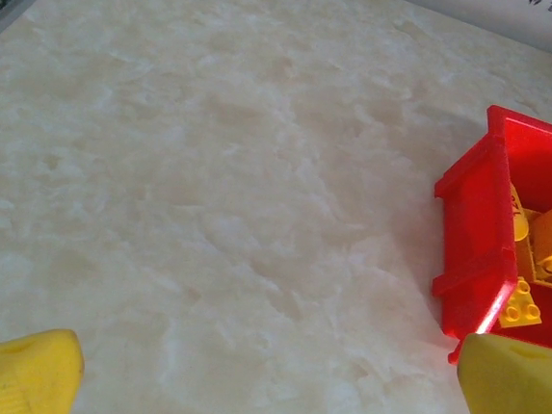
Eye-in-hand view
Where along the depth axis is the red bin at (x=471, y=228), counting from the camera? Roughly is fine. Tell me briefly. 27 cm.
Judging from the image, how far is the red bin at (x=471, y=228) from pixel (x=367, y=295)? Roughly is fine. Tell me briefly. ~9 cm
Give the depth of pixel (x=118, y=220) relative to the camera. Roughly is fine. Tell me briefly. About 27 cm from the camera.
Checking: how far is pixel (x=532, y=273) from my camera right now? Roughly is fine. Tell me briefly. It's 28 cm away.
Depth-wise, which is further back, pixel (x=367, y=295) or pixel (x=141, y=44)? Tell me briefly. It would be pixel (x=141, y=44).
